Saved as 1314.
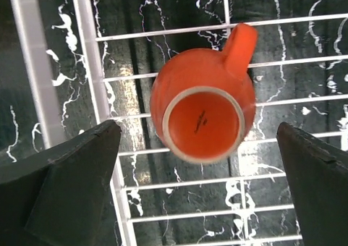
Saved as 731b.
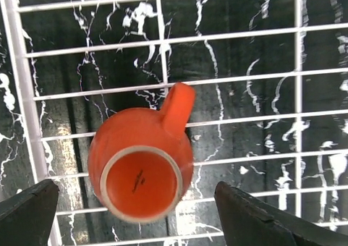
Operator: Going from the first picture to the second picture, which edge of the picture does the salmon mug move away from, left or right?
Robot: right
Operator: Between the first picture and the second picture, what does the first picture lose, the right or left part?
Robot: right
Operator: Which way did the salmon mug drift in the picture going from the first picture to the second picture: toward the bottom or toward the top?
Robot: toward the bottom
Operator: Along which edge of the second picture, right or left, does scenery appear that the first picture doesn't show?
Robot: right
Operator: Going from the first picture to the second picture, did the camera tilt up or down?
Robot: up
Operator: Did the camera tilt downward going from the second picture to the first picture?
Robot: yes
